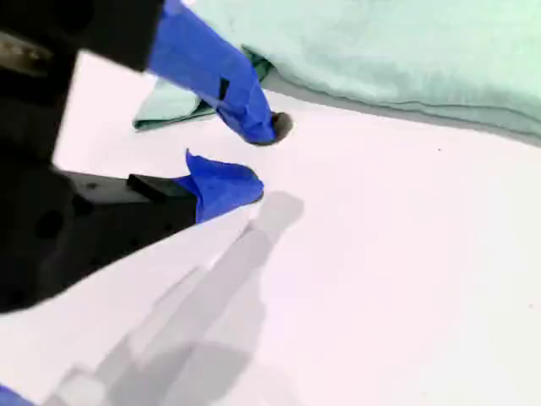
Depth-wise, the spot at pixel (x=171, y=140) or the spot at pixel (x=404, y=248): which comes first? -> the spot at pixel (x=404, y=248)
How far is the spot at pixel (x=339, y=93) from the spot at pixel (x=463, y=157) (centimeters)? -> ~6 cm
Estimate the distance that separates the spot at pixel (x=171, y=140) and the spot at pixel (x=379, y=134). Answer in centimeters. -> ~11 cm
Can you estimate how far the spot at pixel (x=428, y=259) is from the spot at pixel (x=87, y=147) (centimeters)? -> ~21 cm
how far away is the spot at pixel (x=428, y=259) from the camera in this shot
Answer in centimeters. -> ~9 cm
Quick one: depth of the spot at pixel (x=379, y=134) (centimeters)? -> ~13 cm
